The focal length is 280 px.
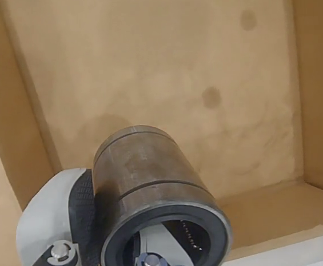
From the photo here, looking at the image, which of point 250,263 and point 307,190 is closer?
point 250,263

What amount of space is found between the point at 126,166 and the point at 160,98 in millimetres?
104

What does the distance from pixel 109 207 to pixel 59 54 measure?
0.450 feet

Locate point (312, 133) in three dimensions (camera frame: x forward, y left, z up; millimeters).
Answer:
(240, -117, -2)

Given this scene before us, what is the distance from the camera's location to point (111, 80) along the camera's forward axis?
0.696 feet

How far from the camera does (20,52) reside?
0.643ft

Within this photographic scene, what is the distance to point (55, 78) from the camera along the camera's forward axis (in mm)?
203

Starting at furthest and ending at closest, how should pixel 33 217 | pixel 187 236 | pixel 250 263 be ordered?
1. pixel 250 263
2. pixel 187 236
3. pixel 33 217

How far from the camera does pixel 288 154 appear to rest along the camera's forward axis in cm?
24.9

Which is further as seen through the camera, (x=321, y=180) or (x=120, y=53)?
(x=321, y=180)

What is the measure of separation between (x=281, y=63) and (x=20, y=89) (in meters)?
0.195

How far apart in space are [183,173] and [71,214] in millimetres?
52

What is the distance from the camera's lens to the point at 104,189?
0.125m

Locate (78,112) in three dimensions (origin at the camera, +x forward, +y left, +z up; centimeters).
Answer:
(20.8, 6.3, 1.6)

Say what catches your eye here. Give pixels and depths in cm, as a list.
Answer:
- steel linear bearing (146, 181): 11.4 cm

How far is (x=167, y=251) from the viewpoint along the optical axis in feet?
0.322

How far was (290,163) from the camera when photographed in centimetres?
25.0

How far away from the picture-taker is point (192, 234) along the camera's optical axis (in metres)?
0.125
